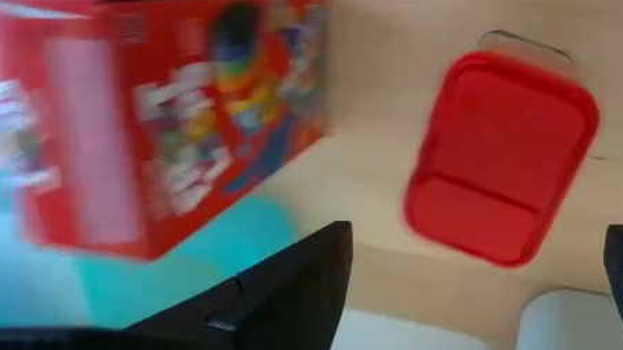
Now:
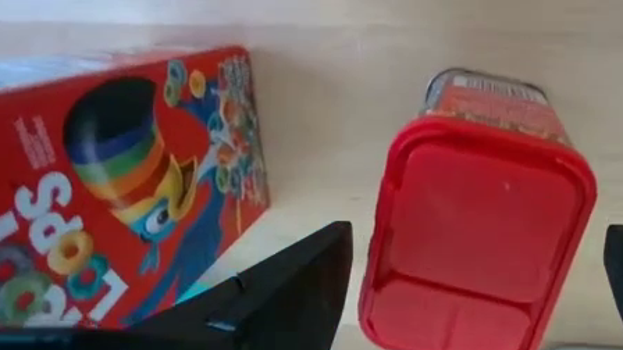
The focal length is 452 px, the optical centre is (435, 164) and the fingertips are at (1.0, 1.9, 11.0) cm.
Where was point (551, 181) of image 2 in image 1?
[567, 110]
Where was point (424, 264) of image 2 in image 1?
[461, 166]
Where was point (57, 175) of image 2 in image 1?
[200, 65]
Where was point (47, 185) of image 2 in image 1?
[194, 70]
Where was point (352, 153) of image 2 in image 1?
[400, 94]
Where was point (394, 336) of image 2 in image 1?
[428, 222]
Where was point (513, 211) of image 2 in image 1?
[535, 131]
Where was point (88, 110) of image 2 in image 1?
[222, 21]
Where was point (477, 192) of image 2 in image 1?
[509, 113]
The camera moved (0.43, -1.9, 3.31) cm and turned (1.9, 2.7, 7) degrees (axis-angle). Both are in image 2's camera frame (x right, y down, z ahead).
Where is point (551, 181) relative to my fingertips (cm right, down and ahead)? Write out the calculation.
In image 1: (567, 110)
Lens distortion: small
Without the rotation = (567, 110) rotated by (-1.9, -2.7, -7) degrees = (537, 112)
Disparity in y = 112 - 181 = -69 px
Pixels from centre = 112 - 164 = -52 px
Depth = (focal length · move down - pixels from centre · move ahead) / disparity = (452 · (-1.9) - (-52) · 3.31) / (-69) = (-858.8 - (-172.12)) / (-69) = -686.68 / (-69) = 10.0 cm
Right of the camera = (x - centre x) · depth / focal length = (551 - 435) · 10.0 / 452 = 2.6 cm
Down from the camera = (y - centre y) · depth / focal length = (181 - 164) · 10.0 / 452 = 0.4 cm
Offset = (right, down, depth) - fingertips = (2.6, 0.4, 10.0) - (1.0, 1.9, 11.0) = (1.6, -1.5, -1.0) cm
Would the fingertips close on that exact spot? maybe
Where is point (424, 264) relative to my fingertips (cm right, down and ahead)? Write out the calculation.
In image 1: (461, 166)
Lens distortion: small
Without the rotation = (461, 166) rotated by (-1.9, -2.7, -7) degrees = (441, 179)
Disparity in y = 179 - 264 = -85 px
Pixels from centre = 179 - 164 = 15 px
Depth = (focal length · move down - pixels from centre · move ahead) / disparity = (452 · (-1.9) - 15 · 3.31) / (-85) = (-858.8 - 49.65) / (-85) = -908.45 / (-85) = 10.7 cm
Right of the camera = (x - centre x) · depth / focal length = (424 - 435) · 10.7 / 452 = -0.3 cm
Down from the camera = (y - centre y) · depth / focal length = (264 - 164) · 10.7 / 452 = 2.4 cm
Offset = (right, down, depth) - fingertips = (-0.3, 2.4, 10.7) - (1.0, 1.9, 11.0) = (-1.3, 0.5, -0.3) cm
Would the fingertips close on that exact spot? yes
